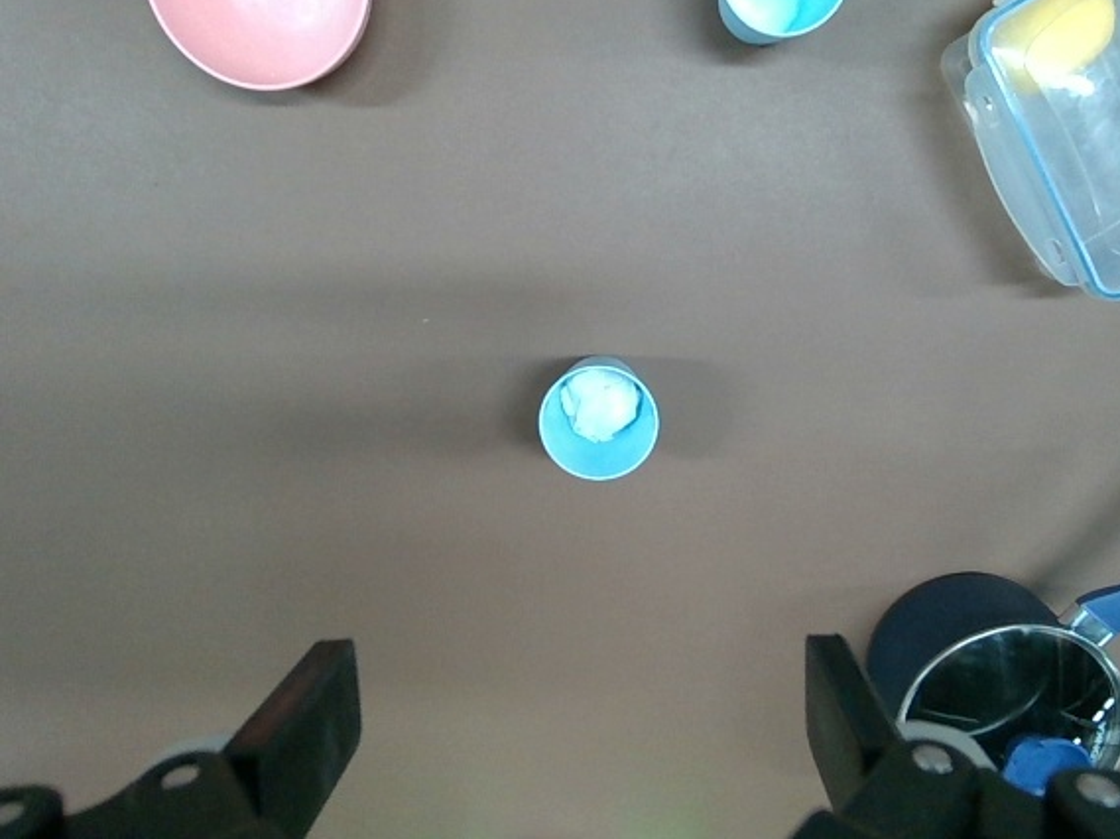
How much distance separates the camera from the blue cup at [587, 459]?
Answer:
Approximately 52.3 cm.
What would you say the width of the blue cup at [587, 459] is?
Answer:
Something like 8.5 cm.
